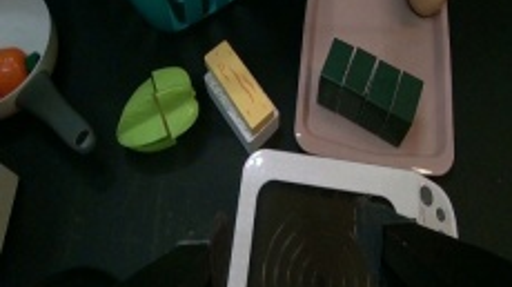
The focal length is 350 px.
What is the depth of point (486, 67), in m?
0.35
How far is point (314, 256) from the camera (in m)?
0.26
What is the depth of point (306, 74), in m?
0.34
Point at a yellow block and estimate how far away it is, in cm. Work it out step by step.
Pixel: (230, 72)
Edge pixels: (213, 49), (266, 123)
Apparent size = √((266 - 213)² + (123 - 49)²) = 91 px
True size ≈ 7.4 cm
Depth = focal length × true size / apparent size = 350 × 7.4 / 91 = 28.5 cm
